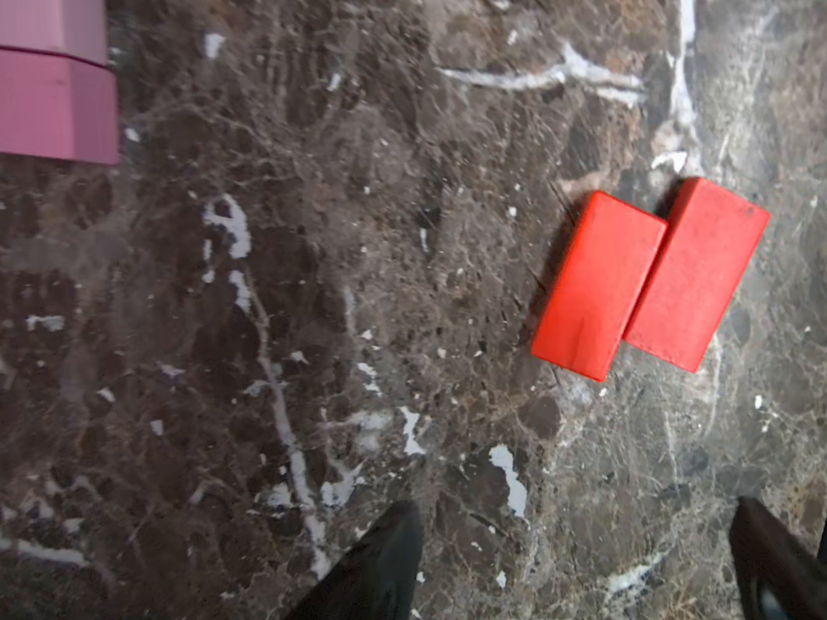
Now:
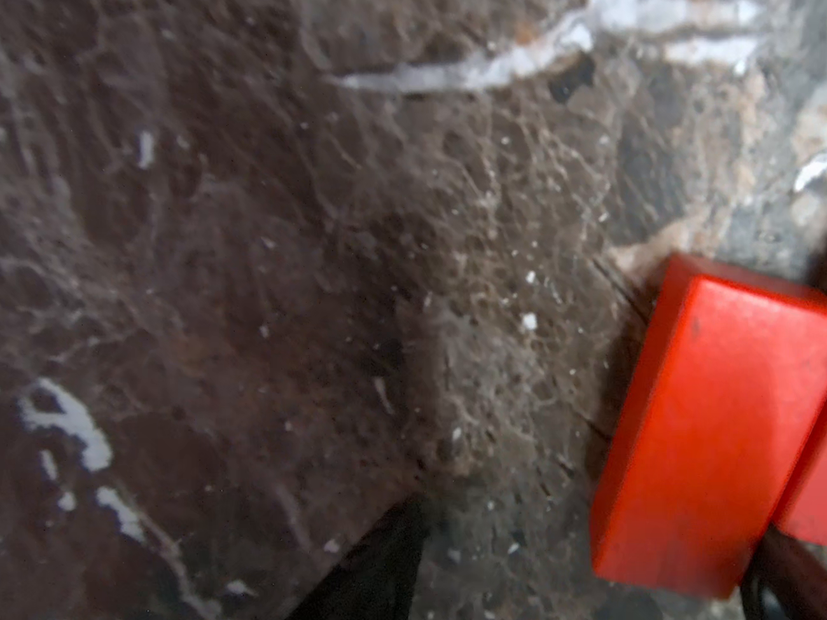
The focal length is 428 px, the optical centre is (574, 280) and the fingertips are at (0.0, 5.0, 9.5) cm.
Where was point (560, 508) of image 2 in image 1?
[510, 329]
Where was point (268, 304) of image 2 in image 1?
[373, 174]
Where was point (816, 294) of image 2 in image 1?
[655, 217]
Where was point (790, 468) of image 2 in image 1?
[634, 299]
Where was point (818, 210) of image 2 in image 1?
[661, 180]
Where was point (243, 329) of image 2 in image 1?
[355, 186]
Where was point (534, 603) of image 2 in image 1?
[484, 395]
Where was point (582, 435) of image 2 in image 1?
[530, 284]
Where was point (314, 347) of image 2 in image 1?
[392, 204]
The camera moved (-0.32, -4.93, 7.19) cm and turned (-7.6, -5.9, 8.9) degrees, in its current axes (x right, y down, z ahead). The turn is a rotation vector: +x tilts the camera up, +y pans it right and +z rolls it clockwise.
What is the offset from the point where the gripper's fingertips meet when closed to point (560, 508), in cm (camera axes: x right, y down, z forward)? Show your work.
In image 1: (510, 329)
Lens distortion: small
Without the rotation = (510, 329) rotated by (7.6, 5.9, -8.9) degrees = (559, 278)
Shift in y = 278 − 508 = -230 px
Pixels from centre = 278 − 280 = -2 px
Depth = (focal length × move down − pixels from centre × move ahead) / shift = (428 × (-4.93) − (-2) × 7.19) / (-230) = (-2110.04 − (-14.38)) / (-230) = -2095.66 / (-230) = 9.1 cm
Right of the camera ≈ -0.3 cm
Down from the camera ≈ 4.6 cm
Offset = (right, down, depth) − fingertips = (-0.3, 4.6, 9.1) − (0.0, 5.0, 9.5) = (-0.3, -0.4, -0.4) cm
Between the fingers? yes
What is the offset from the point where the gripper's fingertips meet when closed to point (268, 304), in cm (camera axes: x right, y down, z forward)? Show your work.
In image 1: (373, 174)
Lens distortion: small, but non-square pixels can throw off triangulation
Depth ≈ 8.2 cm
Right of the camera = (x − centre x) × depth / focal length = (268 − 574) × 8.2 / 428 = -5.9 cm
Down from the camera = (y − centre y) × depth / focal length = (304 − 280) × 8.2 / 428 = 0.5 cm
Offset = (right, down, depth) − fingertips = (-5.9, 0.5, 8.2) − (0.0, 5.0, 9.5) = (-5.9, -4.5, -1.3) cm
Between the fingers? no
